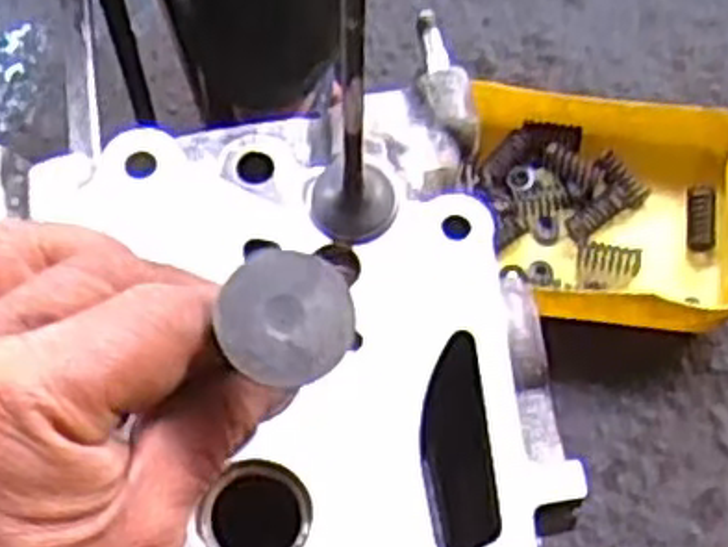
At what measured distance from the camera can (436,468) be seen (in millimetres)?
306

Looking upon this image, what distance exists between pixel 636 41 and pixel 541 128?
0.131 m

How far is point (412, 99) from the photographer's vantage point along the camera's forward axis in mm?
368

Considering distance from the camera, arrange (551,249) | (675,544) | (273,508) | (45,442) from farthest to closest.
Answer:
(551,249) > (675,544) > (273,508) > (45,442)

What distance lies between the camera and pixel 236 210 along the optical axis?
1.125ft

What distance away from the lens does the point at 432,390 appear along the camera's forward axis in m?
0.317

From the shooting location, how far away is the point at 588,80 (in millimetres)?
989

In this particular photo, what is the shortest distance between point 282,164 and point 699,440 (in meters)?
0.601

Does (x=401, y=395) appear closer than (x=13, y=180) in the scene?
Yes

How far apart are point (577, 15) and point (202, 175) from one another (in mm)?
732

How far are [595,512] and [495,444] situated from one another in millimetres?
562

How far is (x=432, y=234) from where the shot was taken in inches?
13.32

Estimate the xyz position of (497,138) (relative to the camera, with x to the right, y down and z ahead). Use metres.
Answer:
(0.109, -0.110, 0.948)

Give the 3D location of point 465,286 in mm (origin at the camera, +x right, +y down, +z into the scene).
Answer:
(29, 4, 330)

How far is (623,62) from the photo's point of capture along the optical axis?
39.15 inches

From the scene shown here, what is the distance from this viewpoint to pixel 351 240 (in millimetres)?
337

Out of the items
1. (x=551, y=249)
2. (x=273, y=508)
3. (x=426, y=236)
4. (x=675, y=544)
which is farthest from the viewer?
(x=551, y=249)

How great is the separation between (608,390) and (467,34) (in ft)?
1.115

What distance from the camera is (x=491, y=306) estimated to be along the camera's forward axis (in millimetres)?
328

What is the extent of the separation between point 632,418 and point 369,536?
0.604 m

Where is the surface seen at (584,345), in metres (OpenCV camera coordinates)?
(0.168, 0.056, 0.878)

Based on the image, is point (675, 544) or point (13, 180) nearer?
point (13, 180)
